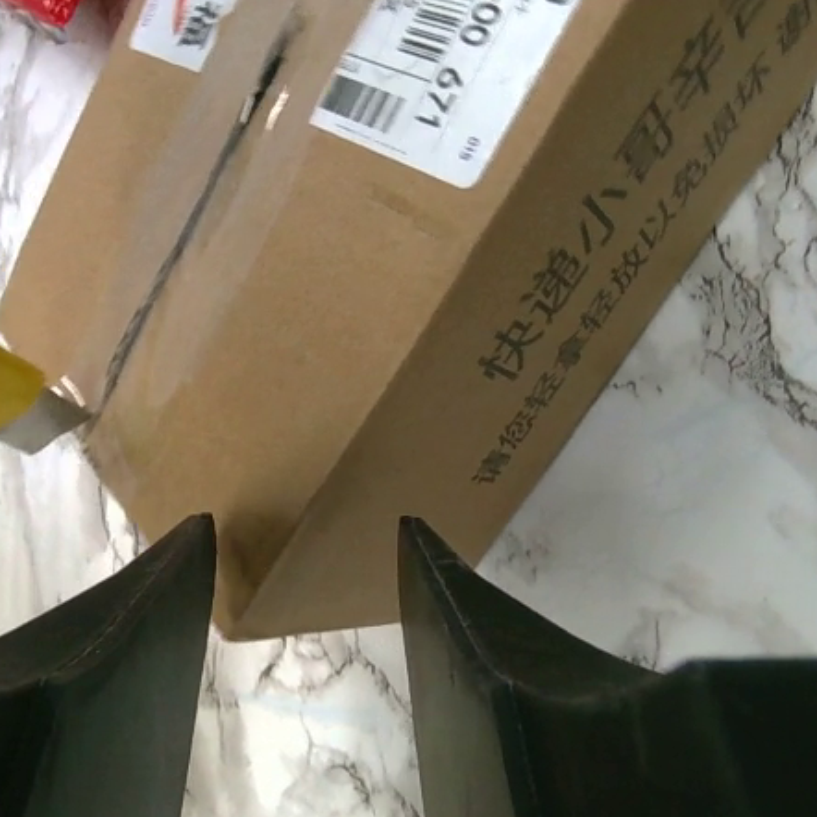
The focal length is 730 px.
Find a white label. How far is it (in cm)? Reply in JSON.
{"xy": [438, 69], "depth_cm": 13.5}
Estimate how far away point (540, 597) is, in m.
0.208
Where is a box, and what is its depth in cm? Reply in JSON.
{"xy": [455, 207], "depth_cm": 13.1}
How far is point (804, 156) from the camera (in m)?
0.182
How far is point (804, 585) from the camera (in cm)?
17.1
